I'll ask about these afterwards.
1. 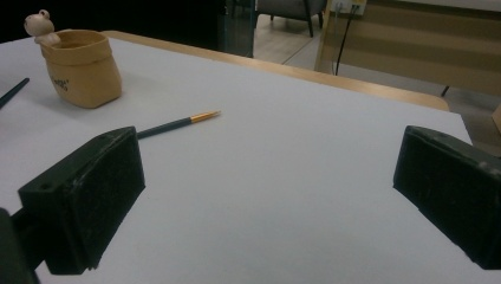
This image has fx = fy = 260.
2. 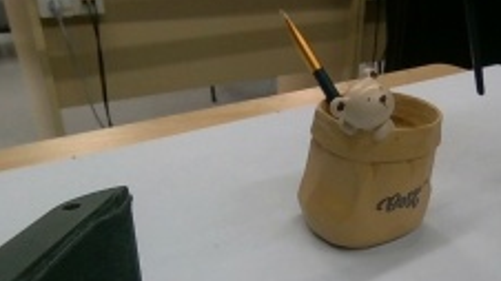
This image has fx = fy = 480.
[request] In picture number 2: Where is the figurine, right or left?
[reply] right
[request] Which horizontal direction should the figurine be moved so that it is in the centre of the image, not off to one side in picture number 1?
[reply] right
